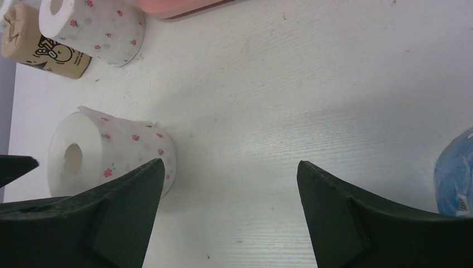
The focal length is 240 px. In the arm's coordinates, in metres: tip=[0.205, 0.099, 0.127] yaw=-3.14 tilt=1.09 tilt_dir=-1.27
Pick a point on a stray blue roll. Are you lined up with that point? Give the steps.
Stray blue roll: pixel (454, 178)
Going straight down, the gripper lands at: (291, 165)
Offset right in the image ≈ 0.118 m
Offset up in the image ≈ -0.009 m
Image right, in the arm's axes = (cos(yaw), sin(yaw)) = (cos(-3.14), sin(-3.14)) = (-1.000, -0.002)
Image up, in the arm's axes = (-sin(yaw), cos(yaw)) = (0.002, -1.000)
Move = offset right · image right + offset up · image up = 0.118 · (-1.000, -0.002) + (-0.009) · (0.002, -1.000) = (-0.118, 0.009) m
New position = tip + move = (0.205, 0.099) + (-0.118, 0.009) = (0.087, 0.108) m
Distance to move = √((-0.118)² + 0.009²) = 0.118 m
Lined up (within 0.02 m)? 0.118 ≥ 0.02, so no
